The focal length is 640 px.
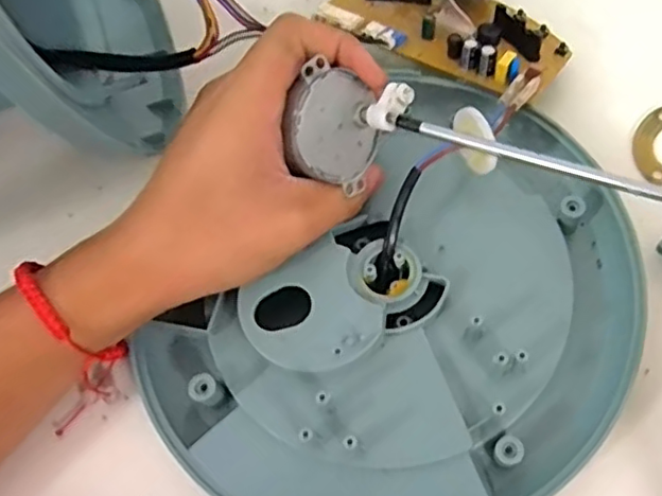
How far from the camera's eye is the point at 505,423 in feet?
0.900

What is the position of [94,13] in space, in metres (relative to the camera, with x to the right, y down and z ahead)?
(-0.133, -0.136, 0.406)

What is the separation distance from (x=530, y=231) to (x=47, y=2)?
287mm

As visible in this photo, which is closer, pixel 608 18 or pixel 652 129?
pixel 652 129

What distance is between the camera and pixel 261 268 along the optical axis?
294 mm

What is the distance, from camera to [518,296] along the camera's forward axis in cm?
30.0

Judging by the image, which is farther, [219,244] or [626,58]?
[626,58]

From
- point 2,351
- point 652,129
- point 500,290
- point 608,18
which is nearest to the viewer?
point 2,351

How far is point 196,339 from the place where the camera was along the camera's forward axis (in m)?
0.336

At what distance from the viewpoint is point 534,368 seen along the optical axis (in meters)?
0.282

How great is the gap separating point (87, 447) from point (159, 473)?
0.122ft

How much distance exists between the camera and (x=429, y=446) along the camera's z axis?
27.2 centimetres

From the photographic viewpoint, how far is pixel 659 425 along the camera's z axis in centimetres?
28.3

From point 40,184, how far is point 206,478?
0.202 m

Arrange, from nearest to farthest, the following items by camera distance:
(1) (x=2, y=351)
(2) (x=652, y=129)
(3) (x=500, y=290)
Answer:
(1) (x=2, y=351) < (3) (x=500, y=290) < (2) (x=652, y=129)

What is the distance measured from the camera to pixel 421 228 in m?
0.317

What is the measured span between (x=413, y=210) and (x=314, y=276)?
0.198 ft

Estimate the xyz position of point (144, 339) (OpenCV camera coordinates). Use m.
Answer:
(-0.086, 0.044, 0.322)

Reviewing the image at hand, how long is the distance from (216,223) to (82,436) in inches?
5.16

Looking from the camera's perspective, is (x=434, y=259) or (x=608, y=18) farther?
(x=608, y=18)

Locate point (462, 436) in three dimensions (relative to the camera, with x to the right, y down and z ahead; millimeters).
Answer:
(57, 82, 270)

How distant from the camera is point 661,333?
302 millimetres

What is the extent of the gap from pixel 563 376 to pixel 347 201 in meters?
0.134
